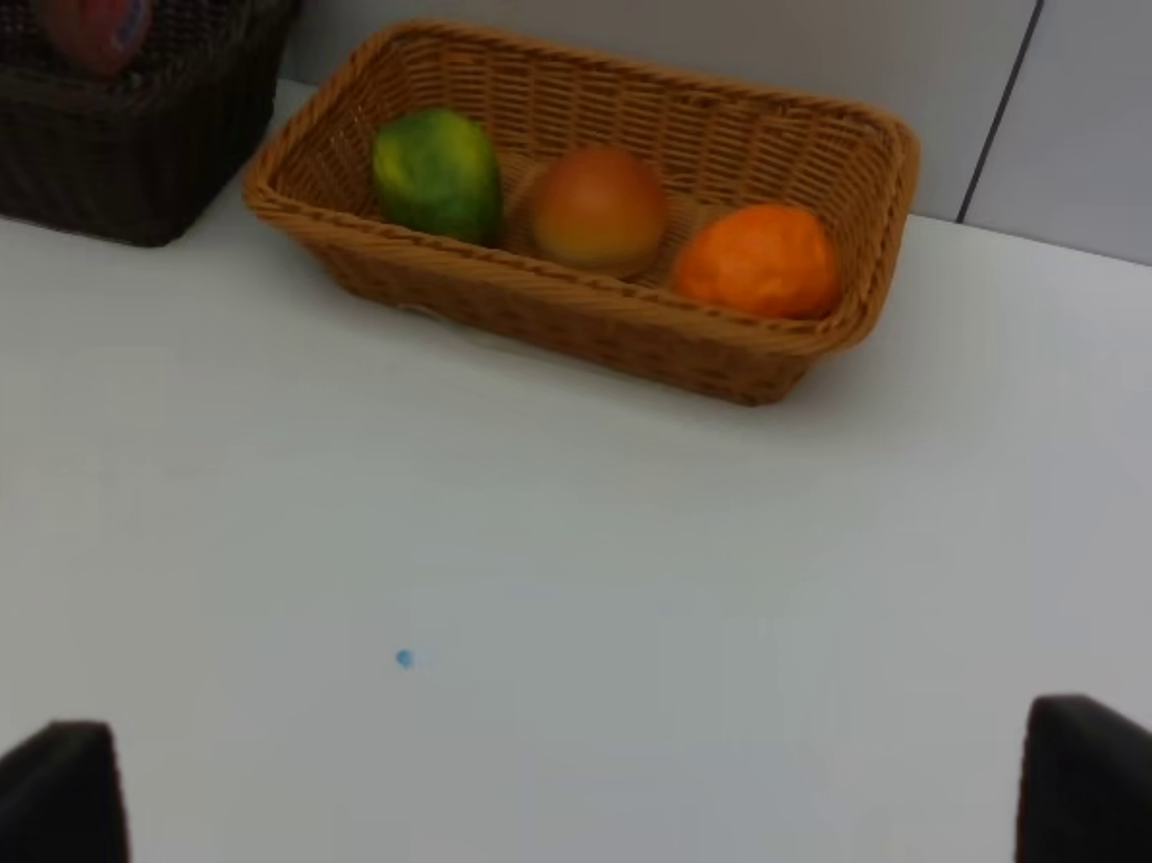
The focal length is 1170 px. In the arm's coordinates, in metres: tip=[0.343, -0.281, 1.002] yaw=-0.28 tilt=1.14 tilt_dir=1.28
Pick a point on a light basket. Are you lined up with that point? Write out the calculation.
Light basket: pixel (574, 298)
Where the gripper would land, going straight down: below the image
Gap right in the image ≈ 0.030 m
Gap up in the image ≈ 0.324 m
Image right, in the arm's axes = (cos(yaw), sin(yaw)) = (cos(-0.28), sin(-0.28)) = (0.961, -0.276)
Image up, in the arm's axes = (-sin(yaw), cos(yaw)) = (0.276, 0.961)
Move = gap right * image right + gap up * image up = 0.030 * (0.961, -0.276) + 0.324 * (0.276, 0.961) = (0.118, 0.303) m
New position = tip + move = (0.343, -0.281) + (0.118, 0.303) = (0.461, 0.022) m
Distance to move = sqrt(0.118^2 + 0.303^2) = 0.325 m
Lined up (within 0.02 m)? 0.325 >= 0.02, so no
